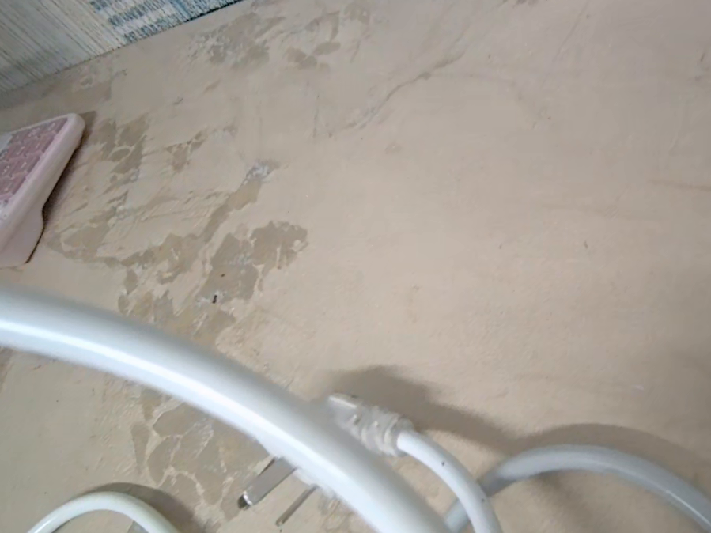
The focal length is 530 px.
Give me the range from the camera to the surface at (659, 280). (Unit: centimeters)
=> 15.9 centimeters
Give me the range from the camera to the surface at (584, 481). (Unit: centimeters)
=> 14.7 centimeters
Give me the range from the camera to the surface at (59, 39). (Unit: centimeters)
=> 53.6 centimeters
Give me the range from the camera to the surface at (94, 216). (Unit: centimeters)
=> 39.5 centimeters
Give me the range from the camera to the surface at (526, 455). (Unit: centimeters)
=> 15.6 centimeters
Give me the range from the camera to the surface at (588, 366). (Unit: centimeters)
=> 16.2 centimeters
